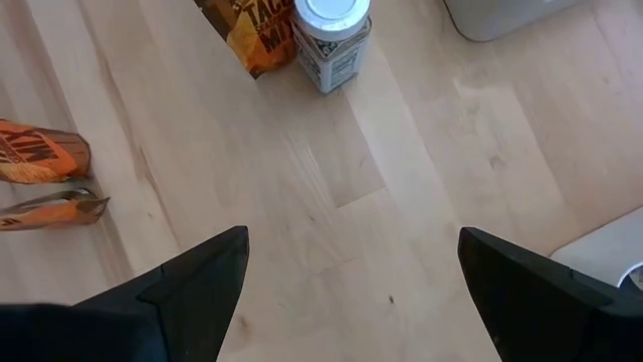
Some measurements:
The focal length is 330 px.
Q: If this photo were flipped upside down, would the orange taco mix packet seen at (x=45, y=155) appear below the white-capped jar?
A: No
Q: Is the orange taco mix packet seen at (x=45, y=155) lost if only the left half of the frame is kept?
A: No
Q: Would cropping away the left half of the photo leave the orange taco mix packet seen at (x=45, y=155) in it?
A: No
